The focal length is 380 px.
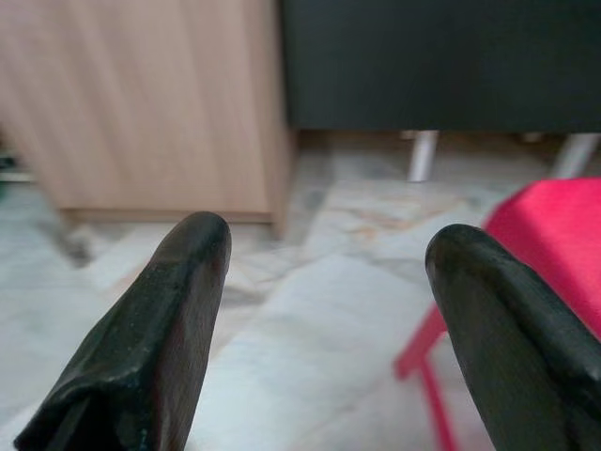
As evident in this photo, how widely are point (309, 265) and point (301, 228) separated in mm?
127

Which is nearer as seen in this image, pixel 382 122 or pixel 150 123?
pixel 150 123

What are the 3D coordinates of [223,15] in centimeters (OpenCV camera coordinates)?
(-12.8, -33.9, 60.3)

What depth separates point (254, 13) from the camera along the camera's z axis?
0.61 metres

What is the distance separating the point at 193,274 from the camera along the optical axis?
73mm

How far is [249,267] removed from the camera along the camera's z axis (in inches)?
35.19

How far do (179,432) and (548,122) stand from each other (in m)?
1.03

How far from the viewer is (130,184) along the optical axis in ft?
2.85

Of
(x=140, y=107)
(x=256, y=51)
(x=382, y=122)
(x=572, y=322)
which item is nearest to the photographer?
(x=572, y=322)

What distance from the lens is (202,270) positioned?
0.257 feet

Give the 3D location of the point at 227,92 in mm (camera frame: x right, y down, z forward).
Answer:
(-141, -248, 699)

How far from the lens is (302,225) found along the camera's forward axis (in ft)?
3.26

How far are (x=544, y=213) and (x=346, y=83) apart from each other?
59.1 cm

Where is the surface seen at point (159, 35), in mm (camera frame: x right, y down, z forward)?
(-243, -322, 632)

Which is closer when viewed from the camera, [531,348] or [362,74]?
[531,348]

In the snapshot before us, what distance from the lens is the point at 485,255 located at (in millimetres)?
81

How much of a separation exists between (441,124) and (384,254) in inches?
13.10

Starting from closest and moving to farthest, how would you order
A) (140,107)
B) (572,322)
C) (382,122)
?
1. (572,322)
2. (140,107)
3. (382,122)

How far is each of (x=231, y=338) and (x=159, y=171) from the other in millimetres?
395

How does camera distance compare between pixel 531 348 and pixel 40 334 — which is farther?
pixel 40 334

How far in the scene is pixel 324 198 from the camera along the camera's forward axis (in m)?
1.08

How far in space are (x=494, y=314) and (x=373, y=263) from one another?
831mm

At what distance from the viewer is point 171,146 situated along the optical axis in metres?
0.79
